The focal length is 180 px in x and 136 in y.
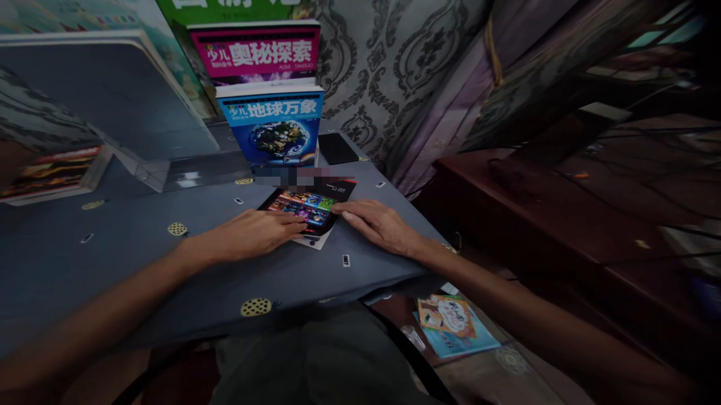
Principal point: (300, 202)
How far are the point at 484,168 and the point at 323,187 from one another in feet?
1.170

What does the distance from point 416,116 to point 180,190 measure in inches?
36.69

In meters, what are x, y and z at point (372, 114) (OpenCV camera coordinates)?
(0.280, -0.456, 0.694)

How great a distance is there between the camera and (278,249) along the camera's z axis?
0.942ft

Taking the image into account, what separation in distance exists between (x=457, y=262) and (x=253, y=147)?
1.270 feet

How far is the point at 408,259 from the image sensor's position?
0.271 metres

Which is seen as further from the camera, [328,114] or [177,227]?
[328,114]

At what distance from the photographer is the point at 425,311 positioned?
0.824 m

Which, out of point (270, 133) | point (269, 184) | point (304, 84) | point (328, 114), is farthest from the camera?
point (328, 114)

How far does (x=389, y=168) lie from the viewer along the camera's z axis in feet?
3.215

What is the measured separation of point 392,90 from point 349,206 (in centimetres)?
68.0

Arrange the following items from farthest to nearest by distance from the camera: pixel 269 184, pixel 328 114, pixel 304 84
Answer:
1. pixel 328 114
2. pixel 269 184
3. pixel 304 84

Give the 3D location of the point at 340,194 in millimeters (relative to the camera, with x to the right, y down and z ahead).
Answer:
(79, -20, 354)

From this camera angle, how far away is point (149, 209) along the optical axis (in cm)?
35.5

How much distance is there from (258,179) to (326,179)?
15.4 cm

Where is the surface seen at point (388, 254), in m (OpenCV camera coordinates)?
(0.137, 0.107, 0.276)

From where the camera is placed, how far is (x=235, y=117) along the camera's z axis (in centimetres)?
26.6

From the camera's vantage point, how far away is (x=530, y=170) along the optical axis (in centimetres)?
38.5

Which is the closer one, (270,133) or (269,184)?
(270,133)

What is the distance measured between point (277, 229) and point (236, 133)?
222mm

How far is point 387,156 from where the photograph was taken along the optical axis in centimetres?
93.9

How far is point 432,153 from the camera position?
812 mm

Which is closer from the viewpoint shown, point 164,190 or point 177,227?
point 177,227
